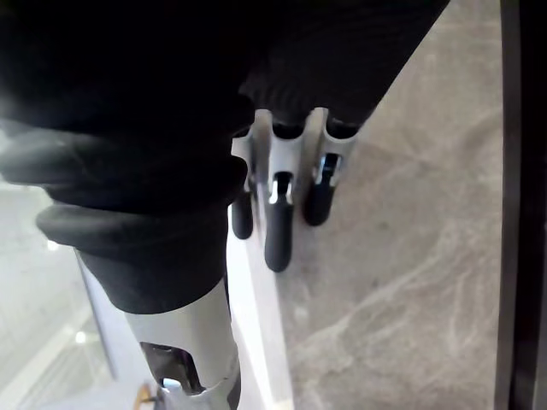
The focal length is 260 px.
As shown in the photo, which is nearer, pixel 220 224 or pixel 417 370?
pixel 220 224

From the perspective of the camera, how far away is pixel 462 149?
0.576 ft

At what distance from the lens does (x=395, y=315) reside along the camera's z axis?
17.8 cm

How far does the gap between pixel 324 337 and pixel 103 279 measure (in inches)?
5.65

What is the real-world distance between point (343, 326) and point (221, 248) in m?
0.131

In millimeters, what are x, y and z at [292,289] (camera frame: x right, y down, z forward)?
(16, 45, 156)

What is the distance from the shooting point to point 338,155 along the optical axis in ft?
0.398

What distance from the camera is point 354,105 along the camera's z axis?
0.254 feet

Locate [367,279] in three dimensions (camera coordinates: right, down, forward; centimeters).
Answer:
(6.7, 4.2, 16.9)

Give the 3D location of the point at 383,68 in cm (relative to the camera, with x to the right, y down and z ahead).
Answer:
(2.8, -3.6, 6.2)

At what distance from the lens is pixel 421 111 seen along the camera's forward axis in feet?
0.533

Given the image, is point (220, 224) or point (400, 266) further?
point (400, 266)

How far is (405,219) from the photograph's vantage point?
170 millimetres

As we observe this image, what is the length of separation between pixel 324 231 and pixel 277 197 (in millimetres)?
48

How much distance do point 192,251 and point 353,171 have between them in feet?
0.398

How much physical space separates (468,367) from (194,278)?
254 millimetres

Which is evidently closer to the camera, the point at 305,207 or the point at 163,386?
the point at 163,386

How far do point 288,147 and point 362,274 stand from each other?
0.334 feet

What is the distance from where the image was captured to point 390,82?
0.069 metres

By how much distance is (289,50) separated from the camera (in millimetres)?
53

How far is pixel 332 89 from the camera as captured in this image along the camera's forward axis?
0.069 meters

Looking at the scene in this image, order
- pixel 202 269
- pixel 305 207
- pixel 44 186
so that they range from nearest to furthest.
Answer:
pixel 44 186, pixel 202 269, pixel 305 207

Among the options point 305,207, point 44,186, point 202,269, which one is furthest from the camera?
point 305,207
